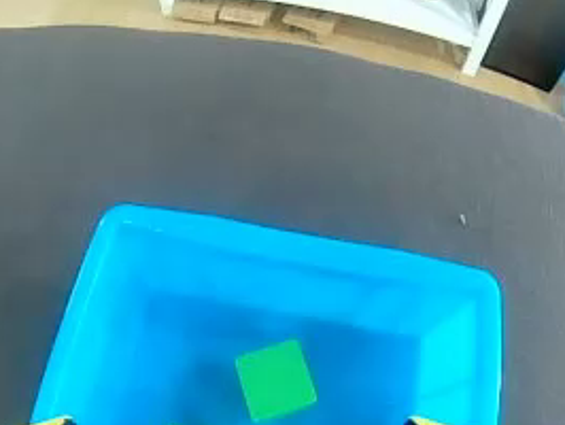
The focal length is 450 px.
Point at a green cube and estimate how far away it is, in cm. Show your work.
Pixel: (277, 383)
Edge pixels: (242, 391), (307, 371)
Span in pixels = √((307 − 242)² + (391 − 371)²) = 68 px
Real span ≈ 2.9 cm
Depth = focal length × real span / span in pixels = 450 × 2.9 / 68 = 19.2 cm
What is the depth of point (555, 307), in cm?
23.7
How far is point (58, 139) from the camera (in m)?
0.29
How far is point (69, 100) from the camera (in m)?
0.30
